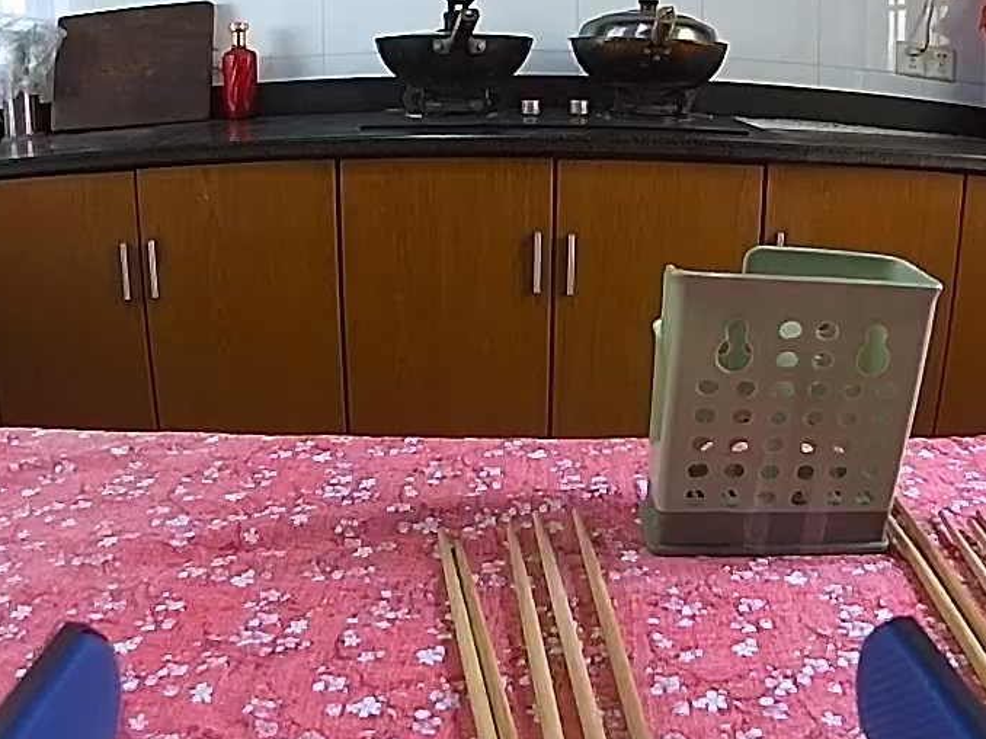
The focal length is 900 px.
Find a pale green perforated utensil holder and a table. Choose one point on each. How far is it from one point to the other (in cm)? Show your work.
Pale green perforated utensil holder: at (783, 405), depth ≈ 39.8 cm
Table: at (150, 601), depth ≈ 37.3 cm
Difference across the image ≈ 30.1 cm
Depth difference = 39.8 - 37.3 = 2.5 cm
Straight-line distance = sqrt(difference across the image^2 + depth difference^2) = sqrt(30.1^2 + 2.5^2) = 30.2 cm
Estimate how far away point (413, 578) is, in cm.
40.2
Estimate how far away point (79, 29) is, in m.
1.87
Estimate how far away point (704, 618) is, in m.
0.37
